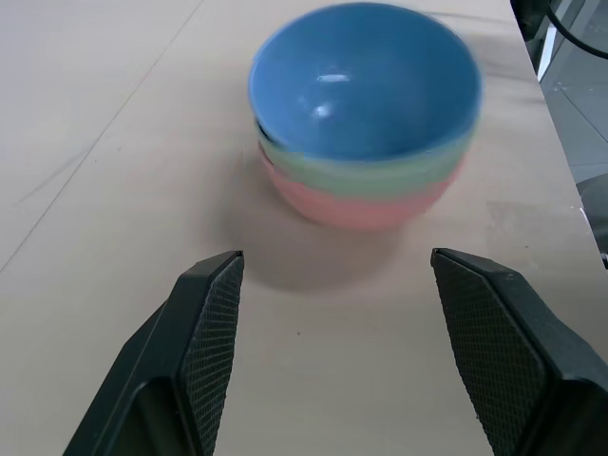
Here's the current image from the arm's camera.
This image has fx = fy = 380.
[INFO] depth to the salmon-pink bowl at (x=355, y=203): 0.210 m
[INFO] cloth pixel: No cloth in this image
